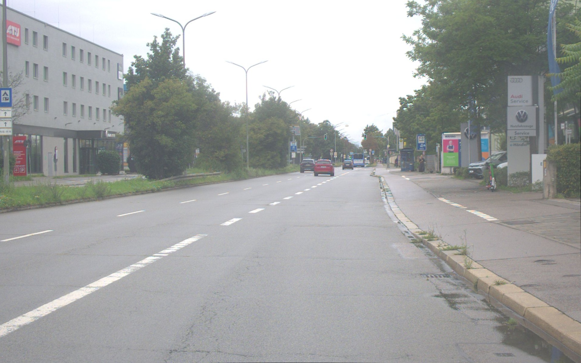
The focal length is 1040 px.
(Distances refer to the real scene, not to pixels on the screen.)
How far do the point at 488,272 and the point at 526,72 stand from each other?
31775 mm

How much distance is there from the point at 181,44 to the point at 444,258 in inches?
1587

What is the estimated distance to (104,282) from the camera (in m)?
14.3

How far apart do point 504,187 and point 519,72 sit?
193 inches

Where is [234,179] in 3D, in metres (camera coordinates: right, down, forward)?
(-3.77, 0.11, 72.32)

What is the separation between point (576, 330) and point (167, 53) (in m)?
48.0

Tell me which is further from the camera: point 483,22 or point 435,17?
point 435,17

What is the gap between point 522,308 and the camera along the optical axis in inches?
436

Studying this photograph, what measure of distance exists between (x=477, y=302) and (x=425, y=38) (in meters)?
40.4

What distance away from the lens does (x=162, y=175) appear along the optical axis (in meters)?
55.7

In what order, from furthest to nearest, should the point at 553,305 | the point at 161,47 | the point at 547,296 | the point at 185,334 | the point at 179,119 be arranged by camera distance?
the point at 161,47 > the point at 179,119 > the point at 547,296 > the point at 553,305 > the point at 185,334

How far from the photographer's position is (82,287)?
45.0 feet

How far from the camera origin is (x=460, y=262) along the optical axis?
16645 millimetres

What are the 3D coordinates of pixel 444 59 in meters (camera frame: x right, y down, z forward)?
(6.48, -4.89, 43.20)

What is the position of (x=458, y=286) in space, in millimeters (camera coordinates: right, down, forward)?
(2429, 1548, 14800)

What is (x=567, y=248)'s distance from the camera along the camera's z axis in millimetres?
17416

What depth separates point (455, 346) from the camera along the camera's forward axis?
9.26 meters

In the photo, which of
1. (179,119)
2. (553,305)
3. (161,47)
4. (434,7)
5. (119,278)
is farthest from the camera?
(161,47)

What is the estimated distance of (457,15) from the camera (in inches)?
1735

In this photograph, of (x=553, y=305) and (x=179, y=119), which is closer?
(x=553, y=305)

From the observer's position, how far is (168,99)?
5356 centimetres

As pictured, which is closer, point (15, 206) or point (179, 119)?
point (15, 206)

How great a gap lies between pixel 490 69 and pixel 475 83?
3.57 metres
